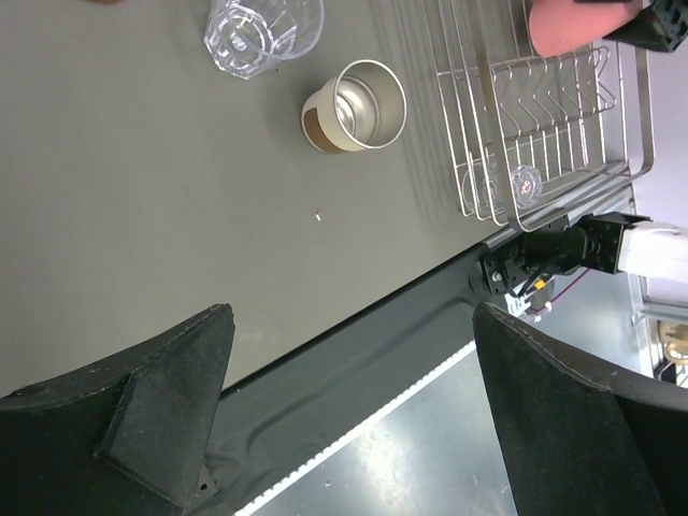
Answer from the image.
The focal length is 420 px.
black rail pixel	(354,354)
